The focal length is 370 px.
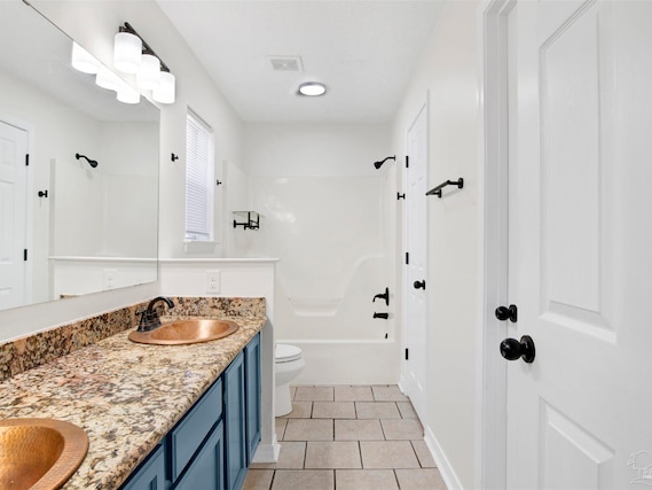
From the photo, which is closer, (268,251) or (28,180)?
(28,180)

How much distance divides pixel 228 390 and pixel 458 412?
3.45ft

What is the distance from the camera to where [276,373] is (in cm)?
248

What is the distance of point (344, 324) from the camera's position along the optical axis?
381cm

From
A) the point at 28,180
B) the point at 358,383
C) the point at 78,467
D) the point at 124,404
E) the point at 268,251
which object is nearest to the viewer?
the point at 78,467

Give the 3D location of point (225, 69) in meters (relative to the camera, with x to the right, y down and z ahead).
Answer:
(-0.74, -1.28, 2.68)

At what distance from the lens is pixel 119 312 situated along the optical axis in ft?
5.23

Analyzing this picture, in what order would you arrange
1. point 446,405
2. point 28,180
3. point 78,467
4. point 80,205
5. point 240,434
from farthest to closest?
point 446,405 → point 240,434 → point 80,205 → point 28,180 → point 78,467

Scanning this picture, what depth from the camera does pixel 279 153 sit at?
12.8 ft

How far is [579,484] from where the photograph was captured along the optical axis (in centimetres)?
76

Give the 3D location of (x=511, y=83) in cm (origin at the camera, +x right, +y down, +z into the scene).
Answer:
(67, -59, 133)

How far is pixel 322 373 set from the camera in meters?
3.25

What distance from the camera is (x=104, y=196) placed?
1.48 metres

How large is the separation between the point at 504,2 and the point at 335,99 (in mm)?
2059

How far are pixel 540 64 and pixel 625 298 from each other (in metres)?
0.60

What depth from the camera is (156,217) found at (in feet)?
6.26

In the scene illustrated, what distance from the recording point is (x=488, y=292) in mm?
1364

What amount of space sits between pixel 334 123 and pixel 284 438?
2951 millimetres

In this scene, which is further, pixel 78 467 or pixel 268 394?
pixel 268 394

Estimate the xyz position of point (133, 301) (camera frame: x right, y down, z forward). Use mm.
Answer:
(-919, 268, 1748)

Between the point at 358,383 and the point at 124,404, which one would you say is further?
the point at 358,383

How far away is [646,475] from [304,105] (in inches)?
130

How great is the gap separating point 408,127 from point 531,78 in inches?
77.4
